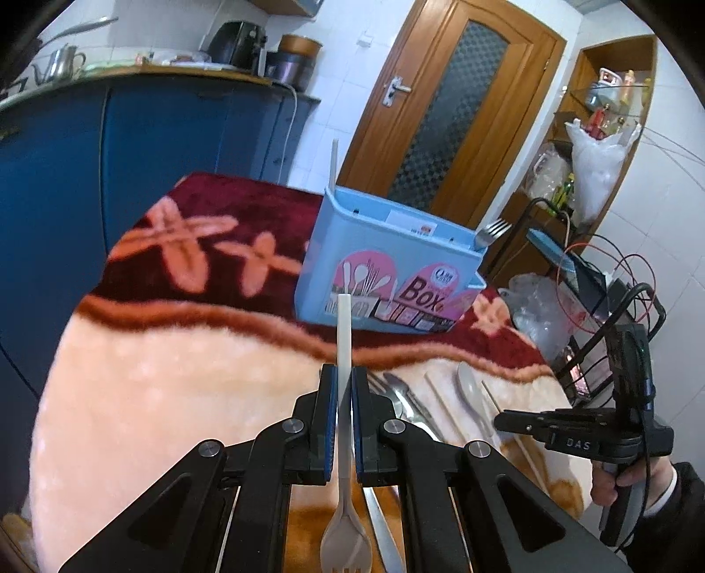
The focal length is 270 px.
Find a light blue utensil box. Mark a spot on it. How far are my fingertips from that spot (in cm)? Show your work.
Where the fingertips would meet: at (346, 373), depth ≈ 13.1 cm
Light blue utensil box: at (407, 265), depth ≈ 21.3 cm
Ahead = object depth − fingertip depth = 21.3 − 13.1 = 8.2 cm
Right of the fingertips ≈ 4.9 cm
Down from the fingertips ≈ -6.4 cm
Straight-line distance = √(ahead² + right² + down²) = √(8.2² + 4.9² + (-6.4)²) = 11.5 cm
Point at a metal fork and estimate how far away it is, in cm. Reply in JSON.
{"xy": [498, 227], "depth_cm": 27.6}
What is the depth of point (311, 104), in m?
1.198
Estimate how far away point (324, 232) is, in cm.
20.1
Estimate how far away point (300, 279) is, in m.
0.260
